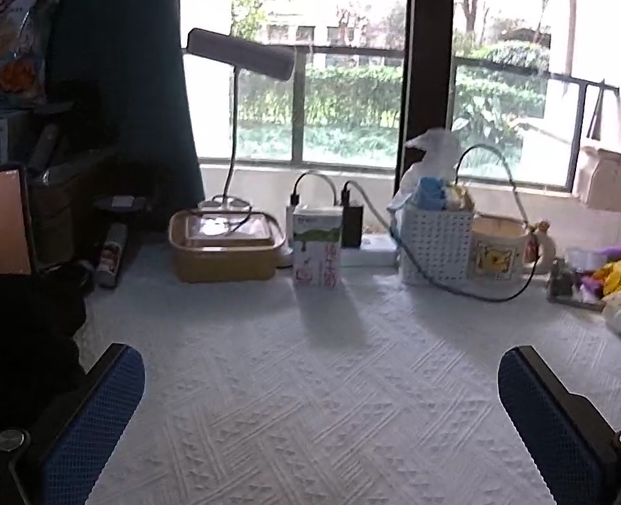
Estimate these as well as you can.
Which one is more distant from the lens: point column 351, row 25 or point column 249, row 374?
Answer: Point column 351, row 25
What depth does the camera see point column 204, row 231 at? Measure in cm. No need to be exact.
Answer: 58 cm
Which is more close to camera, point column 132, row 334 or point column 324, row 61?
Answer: Point column 132, row 334
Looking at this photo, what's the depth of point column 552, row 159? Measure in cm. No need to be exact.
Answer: 201 cm
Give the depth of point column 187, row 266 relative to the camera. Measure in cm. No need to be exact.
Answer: 56 cm
